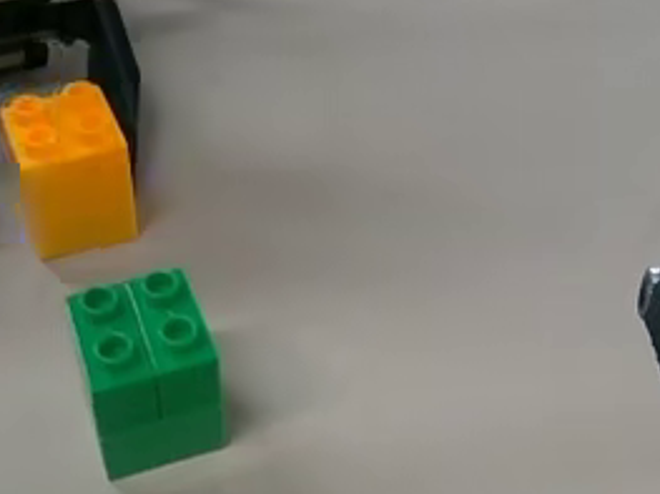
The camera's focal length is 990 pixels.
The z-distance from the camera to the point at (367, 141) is 33.6 centimetres.
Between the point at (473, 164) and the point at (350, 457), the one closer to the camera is the point at (350, 457).
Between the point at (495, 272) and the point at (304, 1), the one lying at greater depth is the point at (304, 1).
